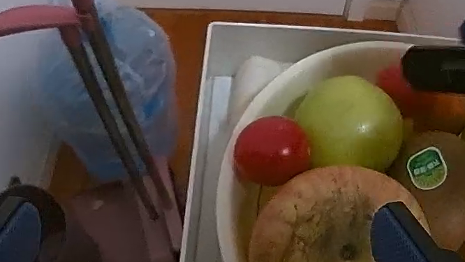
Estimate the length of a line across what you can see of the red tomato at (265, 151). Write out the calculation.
Physical size ≈ 3.2 cm
Edge pixels: (233, 151), (309, 151)
Size in the image = 309 - 233 = 76 px
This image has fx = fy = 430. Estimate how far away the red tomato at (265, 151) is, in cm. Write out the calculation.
Depth = focal length × physical size / size in the image = 430 × 3.2 / 76 = 18.1 cm
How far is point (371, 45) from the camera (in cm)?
23.2
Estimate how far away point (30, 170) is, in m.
0.945
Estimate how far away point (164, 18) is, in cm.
135.8
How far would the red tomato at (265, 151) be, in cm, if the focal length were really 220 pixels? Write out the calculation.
Depth = focal length × physical size / size in the image = 220 × 3.2 / 76 = 9.3 cm
